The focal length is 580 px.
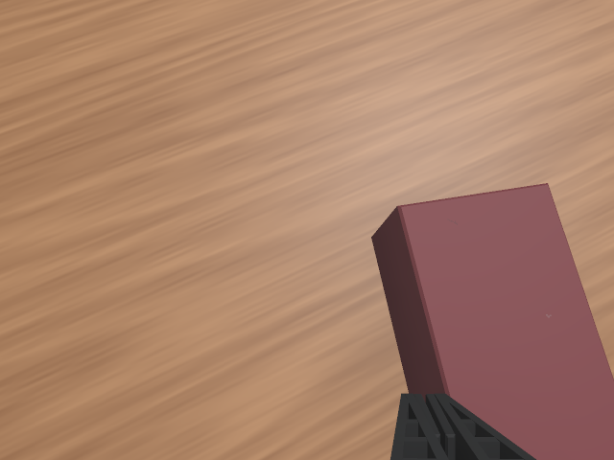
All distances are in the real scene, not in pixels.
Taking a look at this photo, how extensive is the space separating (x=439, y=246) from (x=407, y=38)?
3.87 inches

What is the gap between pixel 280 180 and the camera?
0.198 m

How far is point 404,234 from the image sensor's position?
16.3cm

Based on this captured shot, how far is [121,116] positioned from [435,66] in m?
0.116

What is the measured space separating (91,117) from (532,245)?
0.147 meters

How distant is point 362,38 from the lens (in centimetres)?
21.9

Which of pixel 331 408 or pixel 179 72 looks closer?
pixel 331 408

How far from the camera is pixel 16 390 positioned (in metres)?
0.167

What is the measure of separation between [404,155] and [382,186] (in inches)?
0.59

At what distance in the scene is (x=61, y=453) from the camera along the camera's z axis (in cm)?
16.4

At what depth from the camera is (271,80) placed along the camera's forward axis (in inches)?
8.22

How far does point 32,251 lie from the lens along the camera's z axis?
0.180m

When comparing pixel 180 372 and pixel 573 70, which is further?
pixel 573 70

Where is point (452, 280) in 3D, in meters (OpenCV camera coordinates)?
(0.040, 0.014, 0.160)

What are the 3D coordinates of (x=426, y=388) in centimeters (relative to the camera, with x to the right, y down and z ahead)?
(3.4, 4.5, 16.5)

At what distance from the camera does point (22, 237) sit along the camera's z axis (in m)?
0.181

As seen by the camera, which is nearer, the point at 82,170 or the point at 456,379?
the point at 456,379
